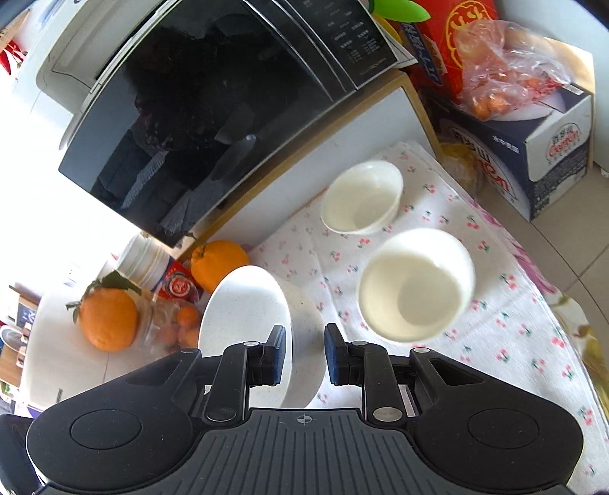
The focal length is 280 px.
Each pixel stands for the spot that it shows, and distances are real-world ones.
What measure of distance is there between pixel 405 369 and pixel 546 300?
0.701ft

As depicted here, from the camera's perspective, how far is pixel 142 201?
0.364m

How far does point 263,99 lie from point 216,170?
11.8cm

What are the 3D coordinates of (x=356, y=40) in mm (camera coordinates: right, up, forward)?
(63, 277, 270)

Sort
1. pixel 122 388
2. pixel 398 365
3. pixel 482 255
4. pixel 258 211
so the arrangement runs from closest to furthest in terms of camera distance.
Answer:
pixel 122 388 → pixel 398 365 → pixel 482 255 → pixel 258 211

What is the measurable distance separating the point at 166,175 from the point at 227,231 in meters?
0.168

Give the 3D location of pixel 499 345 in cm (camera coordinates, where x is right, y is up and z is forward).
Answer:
(17.4, -7.4, 20.4)

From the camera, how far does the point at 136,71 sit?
0.239 m

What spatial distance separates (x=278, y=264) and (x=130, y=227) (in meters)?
0.277

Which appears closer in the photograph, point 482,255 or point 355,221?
point 482,255

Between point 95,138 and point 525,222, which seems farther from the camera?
point 525,222

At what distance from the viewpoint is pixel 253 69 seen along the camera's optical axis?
288 millimetres

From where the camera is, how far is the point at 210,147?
344 mm

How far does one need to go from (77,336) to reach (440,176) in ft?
1.967

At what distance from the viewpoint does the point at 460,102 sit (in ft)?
1.521

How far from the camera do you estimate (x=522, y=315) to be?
0.199 metres

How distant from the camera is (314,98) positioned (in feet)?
1.069

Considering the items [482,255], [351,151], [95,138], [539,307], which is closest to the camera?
[539,307]

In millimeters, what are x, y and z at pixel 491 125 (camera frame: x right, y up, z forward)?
(349, 258, 401)

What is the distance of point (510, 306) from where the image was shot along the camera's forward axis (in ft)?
0.687

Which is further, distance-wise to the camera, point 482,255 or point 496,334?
point 482,255

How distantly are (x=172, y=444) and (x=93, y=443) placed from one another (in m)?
0.019

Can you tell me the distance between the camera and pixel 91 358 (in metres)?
0.351
